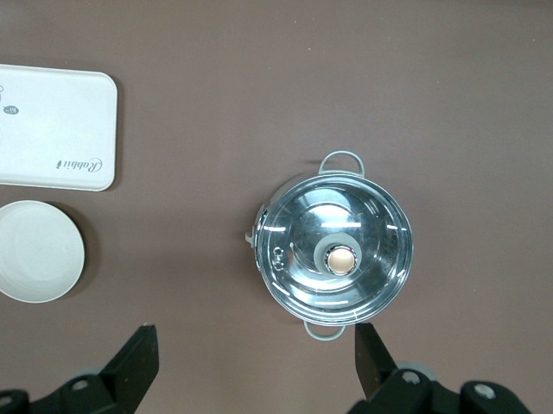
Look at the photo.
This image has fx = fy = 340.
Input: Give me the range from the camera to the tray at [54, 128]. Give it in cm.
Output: Relative to the camera, the tray at [54, 128] sits at a depth of 62.4 cm.
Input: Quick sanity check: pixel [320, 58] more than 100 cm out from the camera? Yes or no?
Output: No
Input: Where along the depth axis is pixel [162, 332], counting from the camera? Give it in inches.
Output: Pixel [162, 332] is at a depth of 26.2 in.
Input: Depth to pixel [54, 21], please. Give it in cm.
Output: Pixel [54, 21] is at a depth of 60.9 cm.
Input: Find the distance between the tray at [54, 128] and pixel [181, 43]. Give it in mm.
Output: Measured in 3D, the distance from the tray at [54, 128] to pixel [181, 43] is 287 mm.
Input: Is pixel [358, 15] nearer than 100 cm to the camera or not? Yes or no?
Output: Yes
